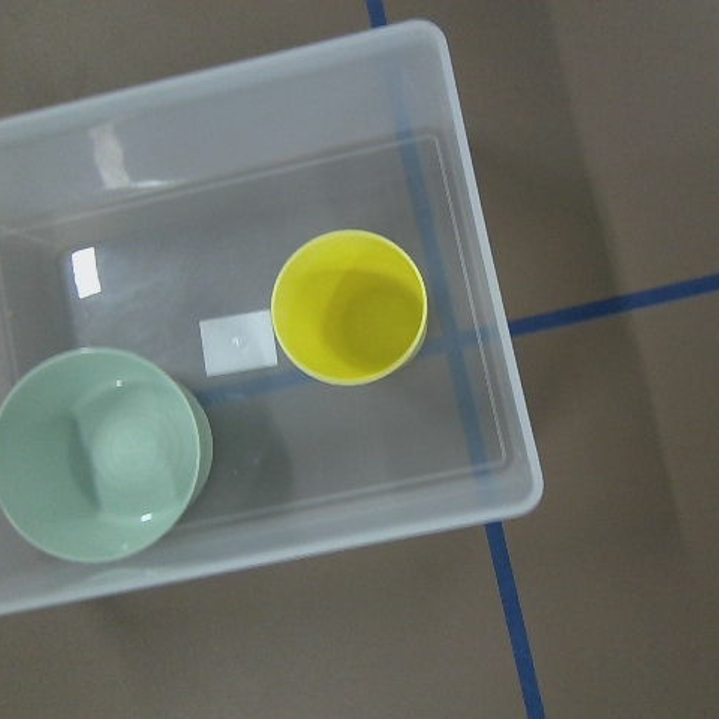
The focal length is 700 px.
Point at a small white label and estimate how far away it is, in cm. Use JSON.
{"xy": [235, 340], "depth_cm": 42.4}
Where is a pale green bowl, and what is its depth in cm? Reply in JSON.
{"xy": [99, 441], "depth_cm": 42.2}
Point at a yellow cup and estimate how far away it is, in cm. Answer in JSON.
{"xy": [349, 298], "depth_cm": 41.6}
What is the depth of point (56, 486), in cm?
40.9
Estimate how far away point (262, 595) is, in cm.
41.2
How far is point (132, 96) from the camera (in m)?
0.336
